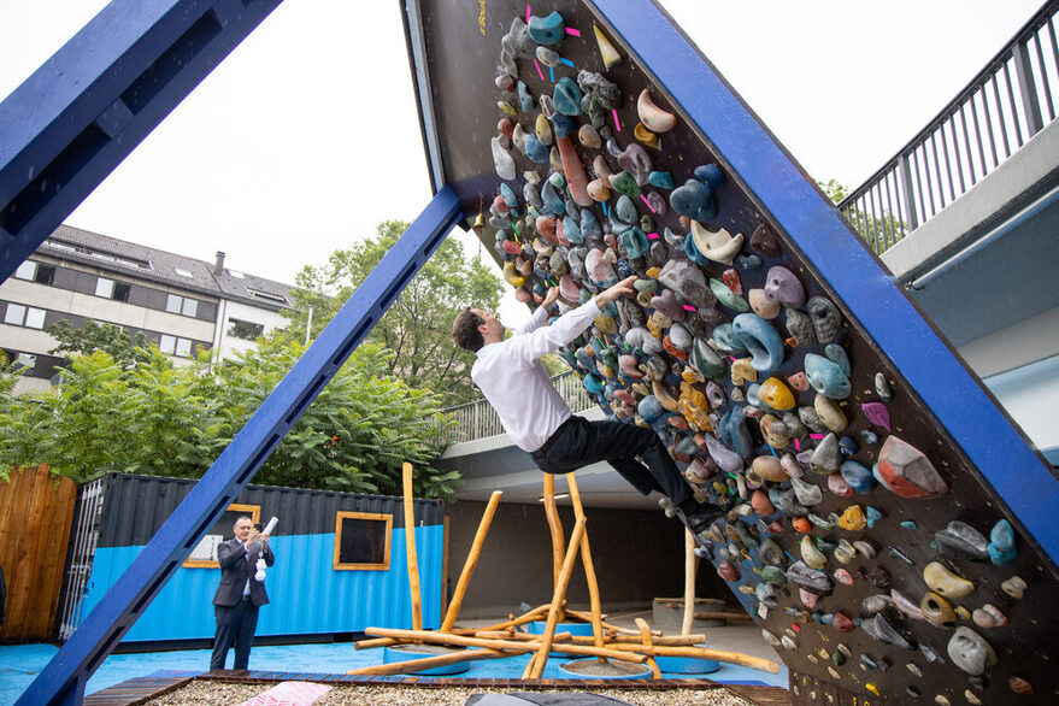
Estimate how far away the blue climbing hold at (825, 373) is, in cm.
167.4
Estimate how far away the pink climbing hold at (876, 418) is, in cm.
161.8
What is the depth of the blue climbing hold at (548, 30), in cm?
190.1
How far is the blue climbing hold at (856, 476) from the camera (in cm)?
181.7
